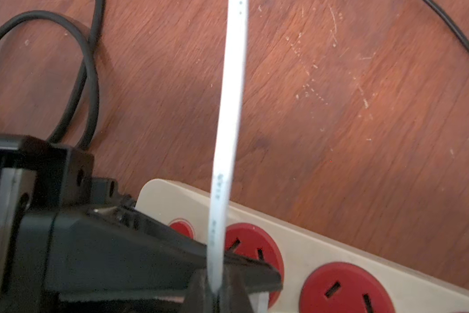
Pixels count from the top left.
If I'm the end effector, what's the offset to the socket @ (x=346, y=310) from my fingertips?
A: right by 0.050 m, then up by 0.028 m, then forward by 0.012 m B: left by 0.050 m, then down by 0.028 m, then forward by 0.012 m C: left by 0.050 m, then up by 0.028 m, then forward by 0.012 m D: right by 0.050 m, then down by 0.028 m, then forward by 0.012 m
-> D
